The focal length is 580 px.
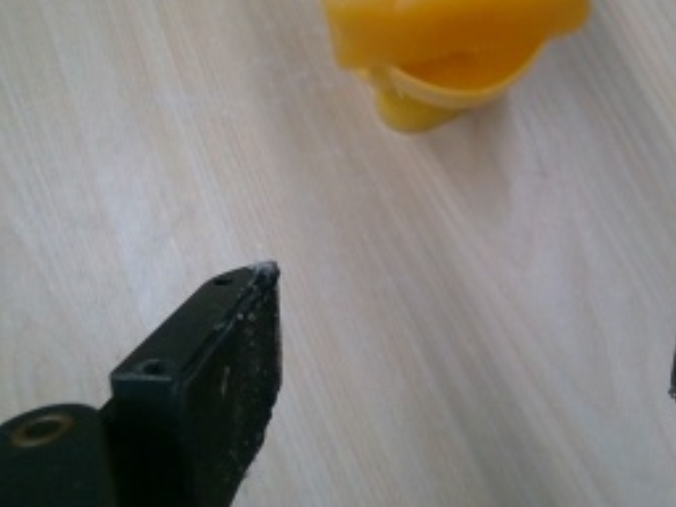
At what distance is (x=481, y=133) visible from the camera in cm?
21.1

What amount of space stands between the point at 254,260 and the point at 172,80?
0.260 ft

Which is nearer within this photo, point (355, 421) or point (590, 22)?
point (355, 421)

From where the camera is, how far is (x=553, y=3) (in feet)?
0.44

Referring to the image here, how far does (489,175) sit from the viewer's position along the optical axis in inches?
8.15

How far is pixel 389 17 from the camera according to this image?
0.13 metres

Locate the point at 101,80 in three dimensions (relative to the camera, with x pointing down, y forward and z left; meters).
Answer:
(-0.066, 0.234, 0.089)

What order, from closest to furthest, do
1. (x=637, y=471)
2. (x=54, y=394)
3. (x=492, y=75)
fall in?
(x=492, y=75)
(x=637, y=471)
(x=54, y=394)

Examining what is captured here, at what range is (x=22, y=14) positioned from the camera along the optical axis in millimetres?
245

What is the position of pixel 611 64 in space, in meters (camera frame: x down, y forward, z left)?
(-0.074, 0.212, -0.107)

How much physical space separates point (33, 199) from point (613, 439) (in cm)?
22.2

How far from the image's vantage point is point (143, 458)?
69mm

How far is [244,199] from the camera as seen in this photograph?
21.5cm

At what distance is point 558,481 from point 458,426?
0.123ft

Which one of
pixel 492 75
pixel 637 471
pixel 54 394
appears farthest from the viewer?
pixel 54 394

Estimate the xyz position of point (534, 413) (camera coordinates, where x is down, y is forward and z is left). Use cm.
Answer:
(5.4, 18.6, -6.6)

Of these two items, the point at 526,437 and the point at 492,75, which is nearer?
the point at 492,75

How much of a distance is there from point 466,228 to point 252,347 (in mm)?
133

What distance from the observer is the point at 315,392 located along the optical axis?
197 millimetres

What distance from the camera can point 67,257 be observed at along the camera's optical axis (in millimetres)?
218

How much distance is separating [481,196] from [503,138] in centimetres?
2.5

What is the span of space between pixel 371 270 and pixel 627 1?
0.495 ft

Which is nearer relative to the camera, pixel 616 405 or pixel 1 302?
pixel 616 405
